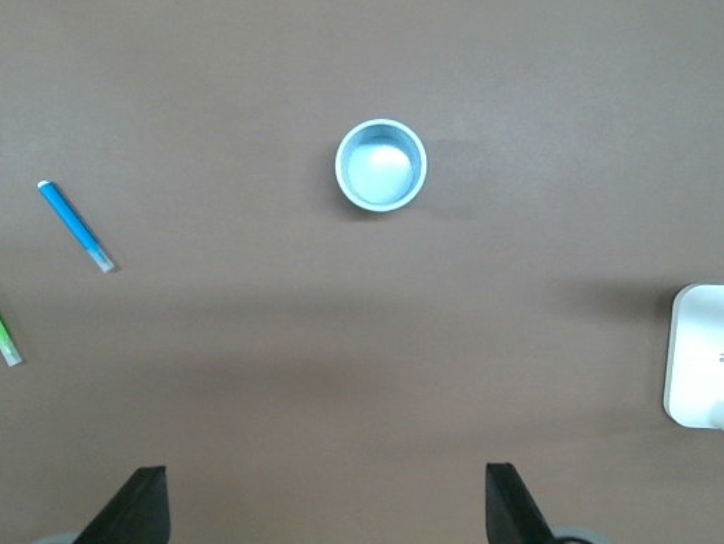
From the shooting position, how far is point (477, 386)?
65.3 cm

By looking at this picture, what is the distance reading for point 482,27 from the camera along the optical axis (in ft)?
1.987

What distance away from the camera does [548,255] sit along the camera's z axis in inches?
24.79

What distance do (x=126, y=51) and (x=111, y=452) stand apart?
502mm

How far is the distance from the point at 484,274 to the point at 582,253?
0.115 meters

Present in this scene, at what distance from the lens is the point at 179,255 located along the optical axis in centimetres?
66.1

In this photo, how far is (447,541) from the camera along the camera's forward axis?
2.228ft

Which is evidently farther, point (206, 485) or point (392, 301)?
point (206, 485)

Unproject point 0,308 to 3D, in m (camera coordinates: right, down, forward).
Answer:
(-0.462, 0.047, 0.685)

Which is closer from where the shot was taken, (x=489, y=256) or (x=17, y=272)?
(x=489, y=256)

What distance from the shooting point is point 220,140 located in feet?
2.103

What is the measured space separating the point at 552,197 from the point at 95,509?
70.6cm

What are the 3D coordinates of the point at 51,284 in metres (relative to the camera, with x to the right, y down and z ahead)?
(-0.392, 0.016, 0.677)

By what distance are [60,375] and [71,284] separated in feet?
0.397

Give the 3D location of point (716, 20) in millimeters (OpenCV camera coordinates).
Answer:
(386, -274, 587)

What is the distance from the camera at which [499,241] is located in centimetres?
63.2

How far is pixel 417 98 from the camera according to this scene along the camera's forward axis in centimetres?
62.0

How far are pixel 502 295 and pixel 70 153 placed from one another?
54.8 centimetres

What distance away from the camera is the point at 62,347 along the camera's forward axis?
0.686 meters

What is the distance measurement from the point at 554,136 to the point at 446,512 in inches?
18.67
